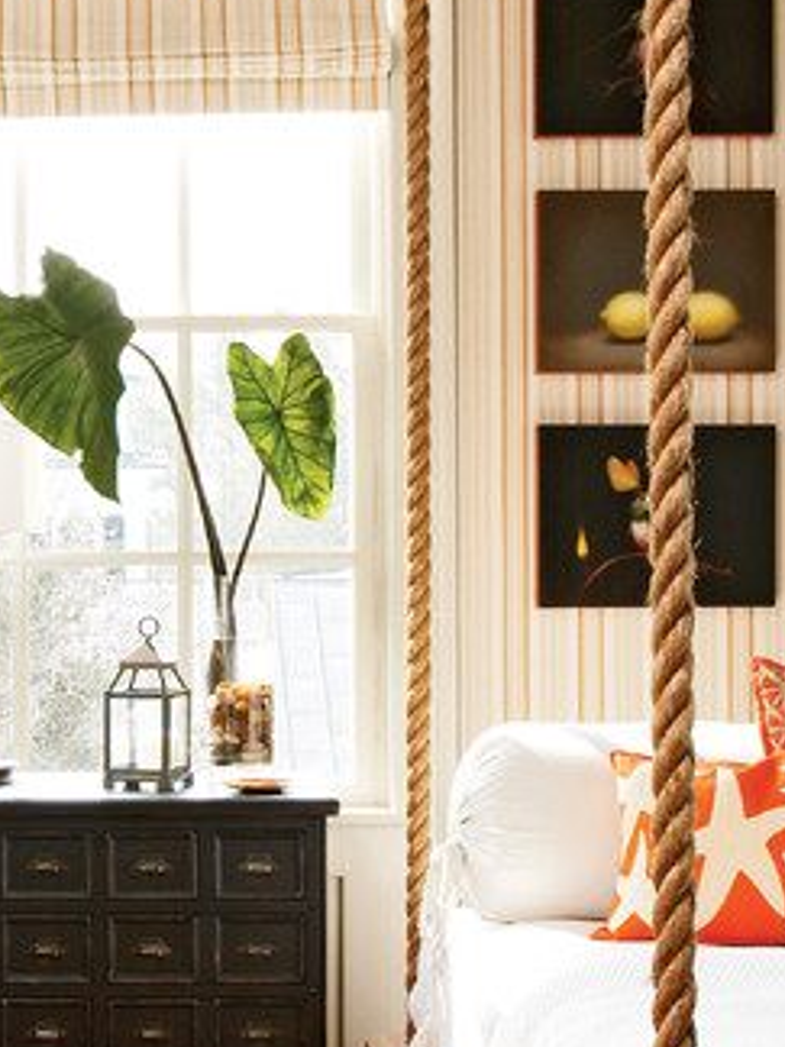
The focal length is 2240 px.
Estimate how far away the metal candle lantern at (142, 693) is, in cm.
420.7
